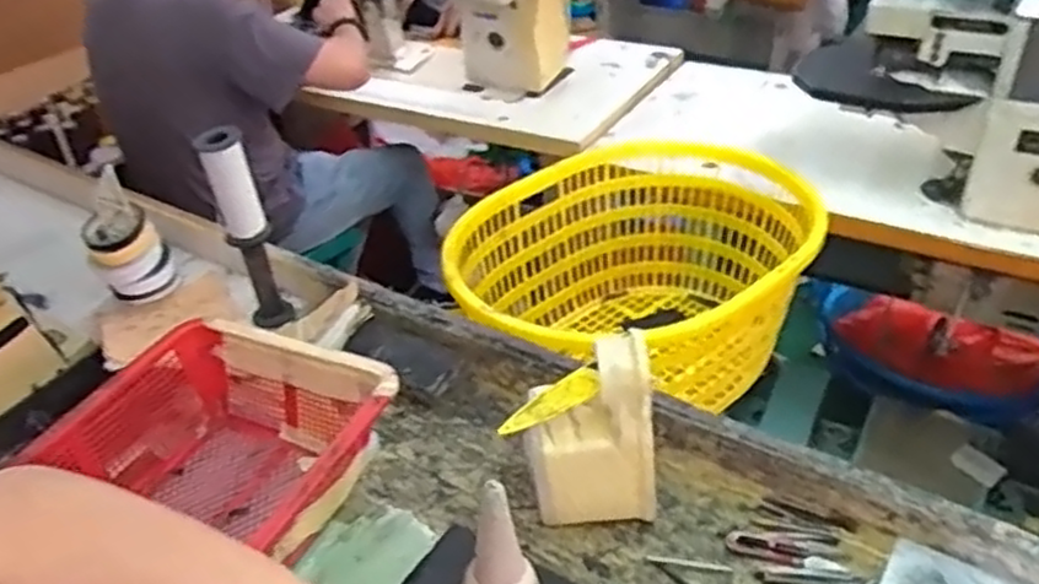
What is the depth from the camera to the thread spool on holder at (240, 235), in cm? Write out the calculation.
Edges: (213, 128), (280, 326)
True span parallel to the image plane ~ 29.0 cm
Span in pixels = sqrt((280 - 213)**2 + (326 - 128)**2) = 209 px
Focal length ~ 840 px
Distance = focal length * true span / span in pixels = 840 * 29.0 / 209 = 116.6 cm
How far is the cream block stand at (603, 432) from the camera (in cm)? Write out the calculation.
Edges: (602, 336), (601, 521)
True span parallel to the image plane ~ 18.9 cm
Span in pixels = sqrt((602 - 601)**2 + (521 - 336)**2) = 185 px
Distance = focal length * true span / span in pixels = 840 * 18.9 / 185 = 85.8 cm
